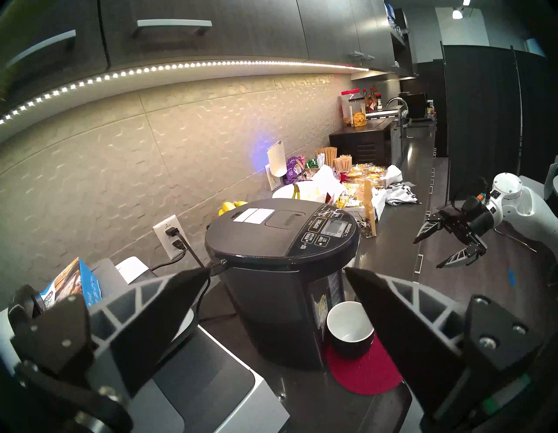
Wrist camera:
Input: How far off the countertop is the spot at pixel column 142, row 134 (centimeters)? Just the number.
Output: 54.1
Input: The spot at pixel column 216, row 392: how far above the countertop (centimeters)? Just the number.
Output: 22.5
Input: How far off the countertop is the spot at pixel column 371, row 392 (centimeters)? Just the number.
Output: 0.0
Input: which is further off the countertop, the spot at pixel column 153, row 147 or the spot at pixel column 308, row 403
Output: spot at pixel column 153, row 147
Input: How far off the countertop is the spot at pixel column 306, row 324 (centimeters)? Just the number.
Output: 17.3
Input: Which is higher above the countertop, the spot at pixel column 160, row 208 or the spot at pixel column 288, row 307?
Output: spot at pixel column 160, row 208
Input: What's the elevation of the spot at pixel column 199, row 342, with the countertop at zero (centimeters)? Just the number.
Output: 22.9
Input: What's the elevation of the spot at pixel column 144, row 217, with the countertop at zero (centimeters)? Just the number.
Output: 33.4
